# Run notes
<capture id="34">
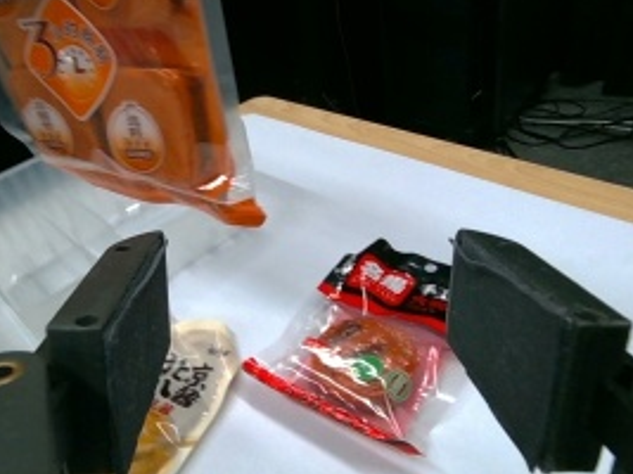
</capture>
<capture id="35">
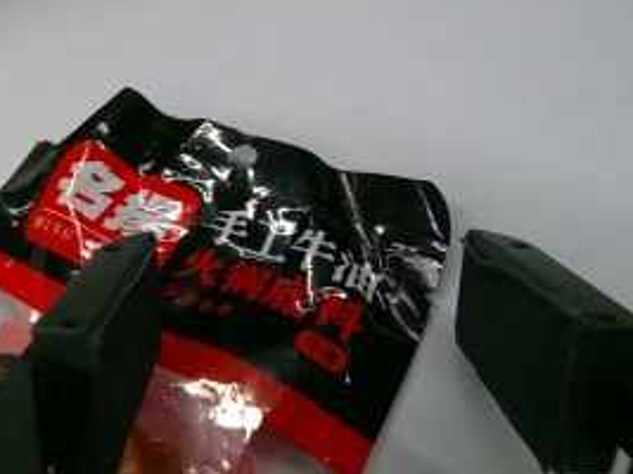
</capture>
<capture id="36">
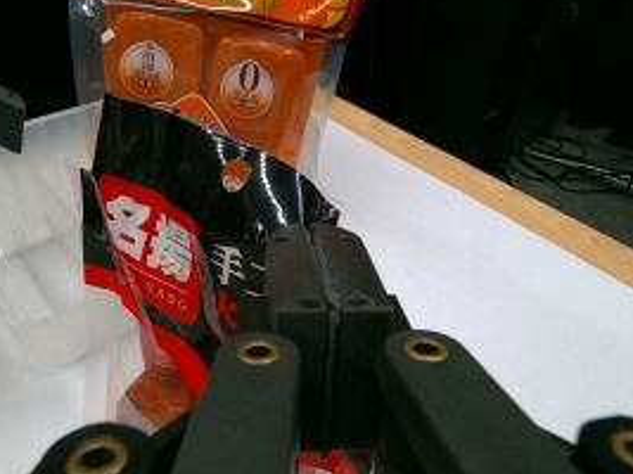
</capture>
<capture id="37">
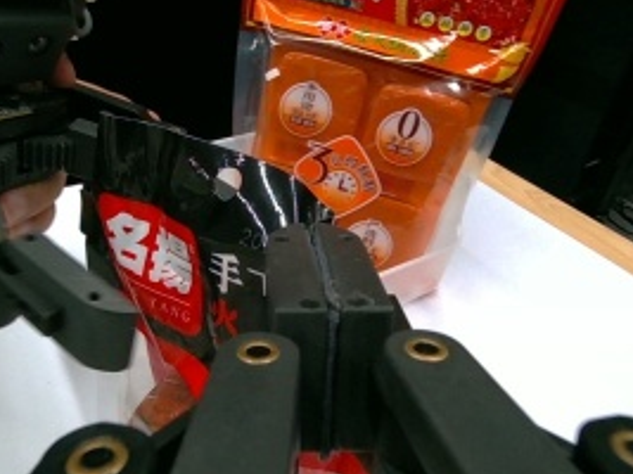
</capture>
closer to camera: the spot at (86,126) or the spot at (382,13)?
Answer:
the spot at (86,126)
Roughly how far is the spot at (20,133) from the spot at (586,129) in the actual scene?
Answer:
163.7 centimetres
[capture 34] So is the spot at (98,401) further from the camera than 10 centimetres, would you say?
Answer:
no
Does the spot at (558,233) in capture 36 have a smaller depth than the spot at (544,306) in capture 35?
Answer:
no
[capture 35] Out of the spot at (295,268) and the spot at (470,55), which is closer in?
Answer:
the spot at (295,268)
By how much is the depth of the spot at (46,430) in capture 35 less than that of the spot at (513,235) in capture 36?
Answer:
36.6 centimetres
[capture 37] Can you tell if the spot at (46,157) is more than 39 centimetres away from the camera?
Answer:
no
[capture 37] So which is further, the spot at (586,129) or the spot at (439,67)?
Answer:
the spot at (586,129)
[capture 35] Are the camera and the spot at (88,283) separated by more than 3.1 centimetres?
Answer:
yes
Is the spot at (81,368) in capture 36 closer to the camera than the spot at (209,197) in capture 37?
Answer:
no
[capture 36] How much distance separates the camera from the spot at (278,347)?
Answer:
6.9 centimetres
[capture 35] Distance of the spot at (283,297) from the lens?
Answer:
11.0 centimetres
